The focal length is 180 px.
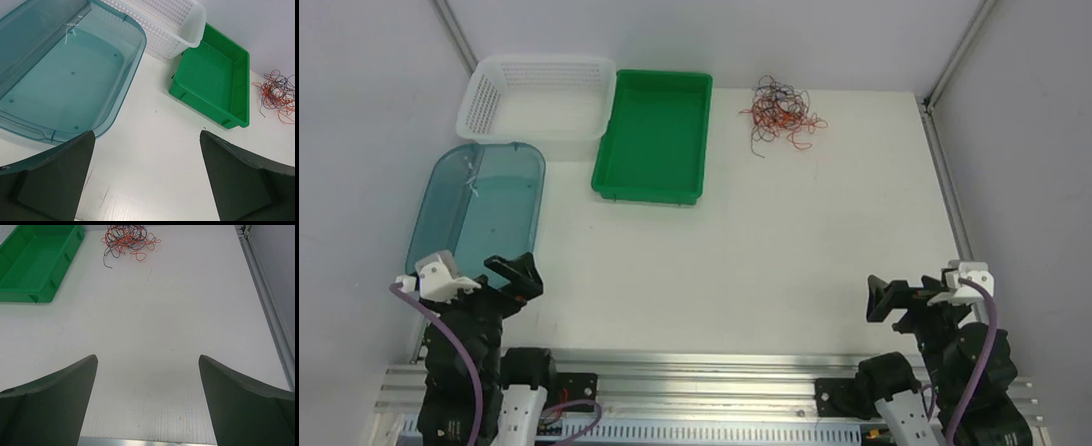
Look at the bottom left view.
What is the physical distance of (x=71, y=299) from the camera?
537 mm

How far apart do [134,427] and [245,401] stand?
1.024 feet

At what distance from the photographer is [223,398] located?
100 mm

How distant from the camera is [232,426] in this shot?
8.9cm

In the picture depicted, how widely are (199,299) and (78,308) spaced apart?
1.135ft

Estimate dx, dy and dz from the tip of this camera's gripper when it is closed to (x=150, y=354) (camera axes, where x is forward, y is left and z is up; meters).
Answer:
(0.270, -0.004, -0.027)

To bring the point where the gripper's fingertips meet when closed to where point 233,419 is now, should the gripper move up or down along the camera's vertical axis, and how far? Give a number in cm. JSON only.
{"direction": "down", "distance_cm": 2.4}

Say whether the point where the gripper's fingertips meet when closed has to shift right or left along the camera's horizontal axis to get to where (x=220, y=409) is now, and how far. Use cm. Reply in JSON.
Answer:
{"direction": "right", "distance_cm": 4.3}

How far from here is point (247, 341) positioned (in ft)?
1.40

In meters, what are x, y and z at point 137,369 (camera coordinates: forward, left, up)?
(0.402, 0.026, -0.075)

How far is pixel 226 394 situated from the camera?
97 millimetres

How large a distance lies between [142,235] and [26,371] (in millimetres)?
599

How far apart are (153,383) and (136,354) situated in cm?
7.9

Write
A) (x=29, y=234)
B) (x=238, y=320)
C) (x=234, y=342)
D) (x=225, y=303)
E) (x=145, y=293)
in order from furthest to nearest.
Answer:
(x=29, y=234) > (x=145, y=293) > (x=225, y=303) > (x=238, y=320) > (x=234, y=342)

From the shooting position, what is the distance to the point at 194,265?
58.8 centimetres

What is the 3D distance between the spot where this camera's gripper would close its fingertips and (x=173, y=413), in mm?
249

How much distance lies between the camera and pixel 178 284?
1.783ft

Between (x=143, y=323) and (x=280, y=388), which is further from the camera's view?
(x=143, y=323)

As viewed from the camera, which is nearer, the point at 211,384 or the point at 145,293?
the point at 211,384

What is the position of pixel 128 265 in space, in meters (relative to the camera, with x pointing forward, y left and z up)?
(0.606, 0.071, 0.236)

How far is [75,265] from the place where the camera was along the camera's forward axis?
625mm

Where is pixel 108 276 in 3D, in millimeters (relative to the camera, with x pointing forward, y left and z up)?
(584, 134, 193)

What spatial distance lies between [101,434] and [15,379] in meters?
0.25

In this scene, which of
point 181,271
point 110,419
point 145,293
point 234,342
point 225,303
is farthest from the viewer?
point 181,271

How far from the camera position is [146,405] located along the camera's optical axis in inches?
14.31

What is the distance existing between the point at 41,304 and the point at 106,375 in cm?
32.0

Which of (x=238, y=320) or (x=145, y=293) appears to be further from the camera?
(x=145, y=293)
